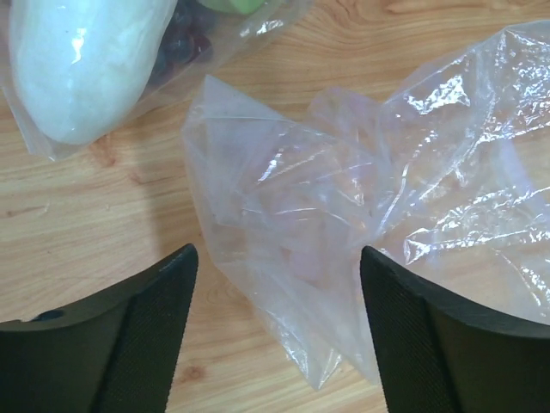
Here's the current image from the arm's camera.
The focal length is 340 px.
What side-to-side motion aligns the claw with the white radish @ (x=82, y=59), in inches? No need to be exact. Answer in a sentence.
The left-right offset of the white radish @ (x=82, y=59) with respect to the end effector is 3 inches to the left.

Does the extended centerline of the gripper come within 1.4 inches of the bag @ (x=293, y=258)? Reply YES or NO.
NO

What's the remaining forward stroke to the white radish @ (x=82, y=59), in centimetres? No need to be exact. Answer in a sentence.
Looking down the gripper's axis, the fingertips are behind the white radish @ (x=82, y=59) by 5 centimetres.

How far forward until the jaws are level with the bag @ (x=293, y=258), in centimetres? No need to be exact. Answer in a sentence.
The forward distance from the fingertips along the approach axis to the bag @ (x=293, y=258) is 5 centimetres.

